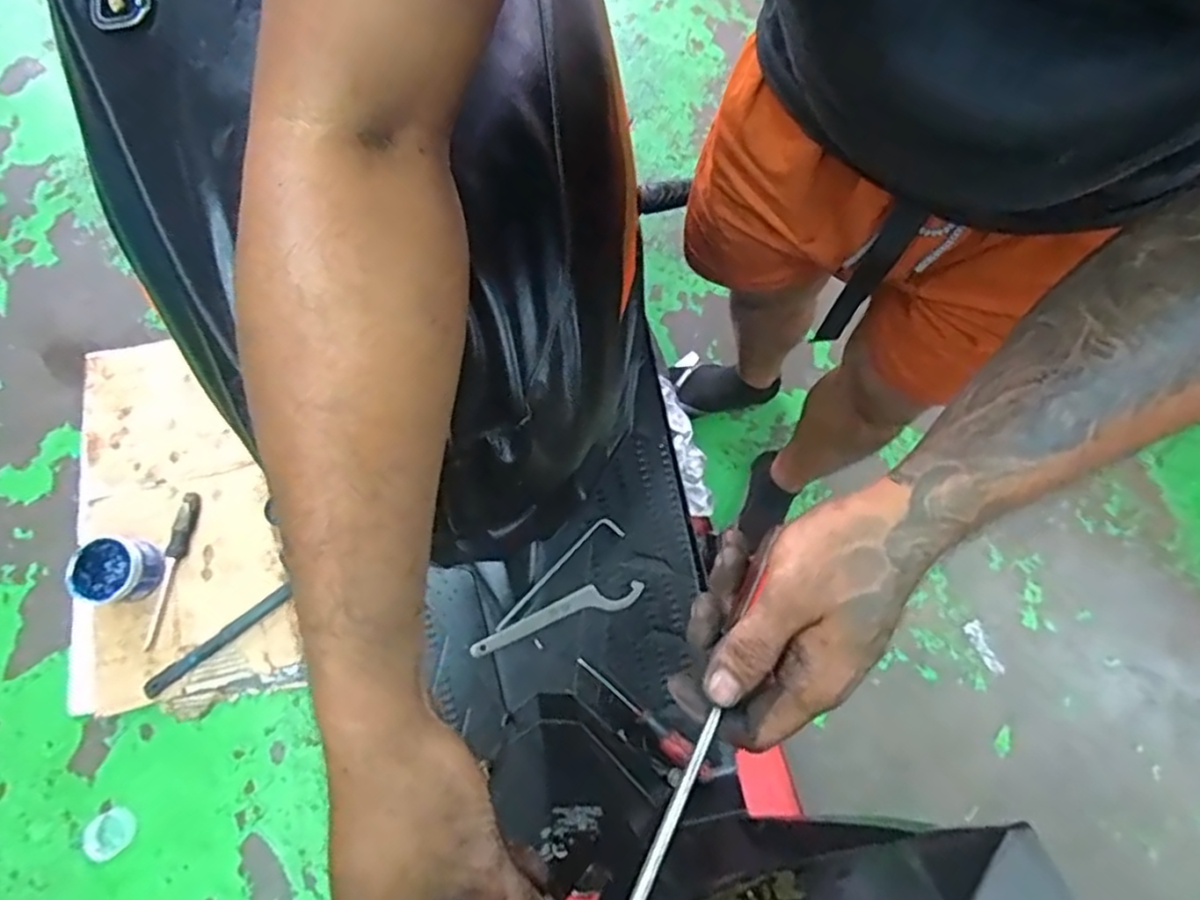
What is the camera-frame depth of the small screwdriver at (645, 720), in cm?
66.6
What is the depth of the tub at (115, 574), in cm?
107.4
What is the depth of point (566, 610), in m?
0.685
